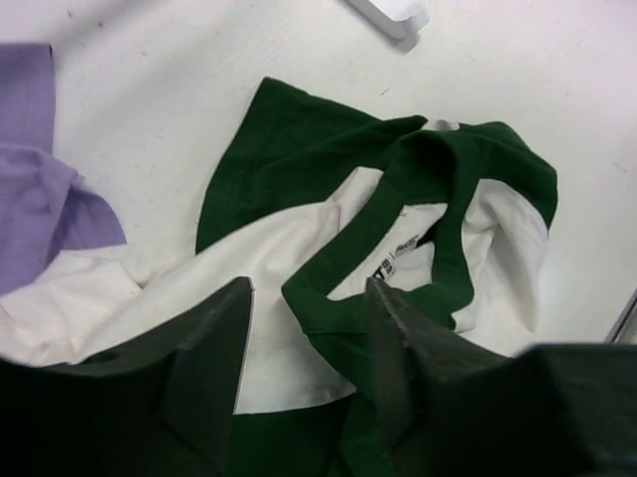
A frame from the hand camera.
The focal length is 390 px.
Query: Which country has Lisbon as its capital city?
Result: Portugal
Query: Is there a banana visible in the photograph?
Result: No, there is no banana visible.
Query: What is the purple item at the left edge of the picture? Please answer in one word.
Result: Cloth
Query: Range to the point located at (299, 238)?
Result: About 251mm from the camera.
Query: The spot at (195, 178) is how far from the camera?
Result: Looks like 301mm.
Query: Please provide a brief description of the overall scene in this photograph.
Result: Several pieces of fabric in dark green, white and purple lie loosely on a pale surface. Dark, blurred gripper fingers reach in from the bottom of the picture, and part of a white object is visible at the top edge.
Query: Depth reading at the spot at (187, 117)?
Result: 314mm from the camera.
